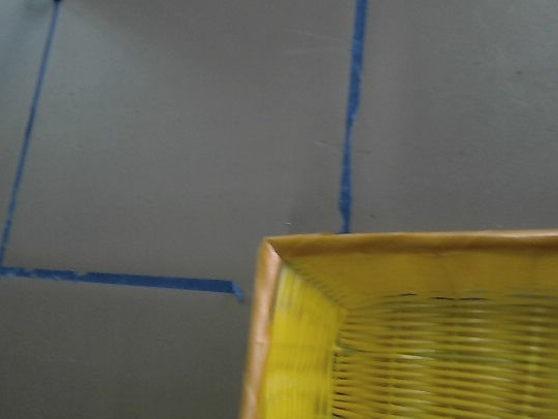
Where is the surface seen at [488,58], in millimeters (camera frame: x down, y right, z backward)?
(-107, 149, -337)

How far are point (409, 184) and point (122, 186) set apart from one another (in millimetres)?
281

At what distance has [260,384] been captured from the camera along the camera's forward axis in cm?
28.0

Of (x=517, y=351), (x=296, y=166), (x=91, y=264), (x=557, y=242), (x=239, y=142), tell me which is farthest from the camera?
(x=91, y=264)

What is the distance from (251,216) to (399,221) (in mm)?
123

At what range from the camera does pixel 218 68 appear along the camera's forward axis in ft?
1.48

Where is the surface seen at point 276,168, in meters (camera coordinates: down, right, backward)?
(-0.034, -0.002, -0.396)

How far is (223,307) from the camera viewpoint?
38.9 cm

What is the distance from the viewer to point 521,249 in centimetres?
24.1

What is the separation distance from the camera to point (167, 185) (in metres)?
0.45

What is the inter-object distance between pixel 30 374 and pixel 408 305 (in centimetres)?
37.6

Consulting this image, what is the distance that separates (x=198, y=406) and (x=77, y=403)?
132 millimetres

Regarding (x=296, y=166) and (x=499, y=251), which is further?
(x=296, y=166)

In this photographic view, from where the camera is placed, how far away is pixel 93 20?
1.822 feet

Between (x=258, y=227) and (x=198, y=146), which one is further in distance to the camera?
(x=198, y=146)

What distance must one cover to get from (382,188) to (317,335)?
11.6cm

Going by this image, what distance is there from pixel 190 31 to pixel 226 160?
0.15 metres

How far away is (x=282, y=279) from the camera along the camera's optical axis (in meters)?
0.30

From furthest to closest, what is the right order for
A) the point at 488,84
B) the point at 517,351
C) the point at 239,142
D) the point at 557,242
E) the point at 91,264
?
the point at 91,264
the point at 239,142
the point at 488,84
the point at 517,351
the point at 557,242

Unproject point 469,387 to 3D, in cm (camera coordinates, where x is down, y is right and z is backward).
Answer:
(10.6, 11.4, -28.8)

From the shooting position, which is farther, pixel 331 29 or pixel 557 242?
pixel 331 29

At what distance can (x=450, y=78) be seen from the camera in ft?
1.14

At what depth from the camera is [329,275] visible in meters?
0.31
